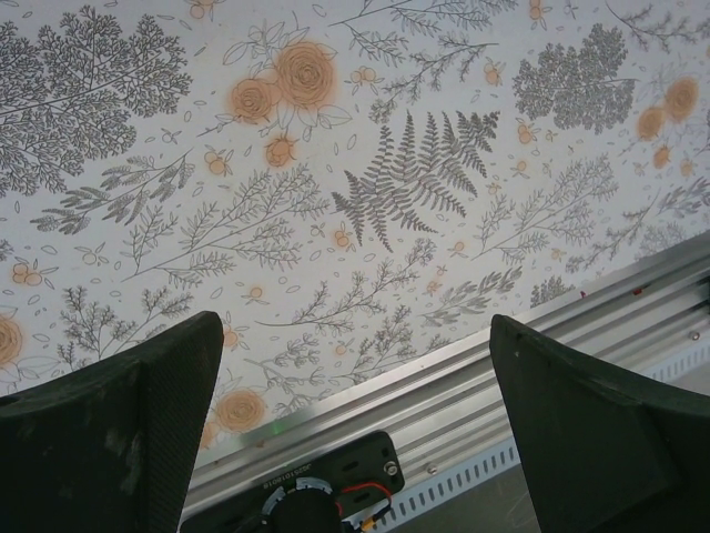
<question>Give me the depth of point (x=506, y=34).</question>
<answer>About 34.5 cm.</answer>
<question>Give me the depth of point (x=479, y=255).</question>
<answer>About 39.1 cm.</answer>
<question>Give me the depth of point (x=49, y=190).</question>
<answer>About 28.0 cm.</answer>
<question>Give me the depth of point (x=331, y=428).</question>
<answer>About 39.3 cm.</answer>
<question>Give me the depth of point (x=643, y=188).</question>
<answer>About 42.9 cm.</answer>
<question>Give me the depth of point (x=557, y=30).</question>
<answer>About 35.7 cm.</answer>
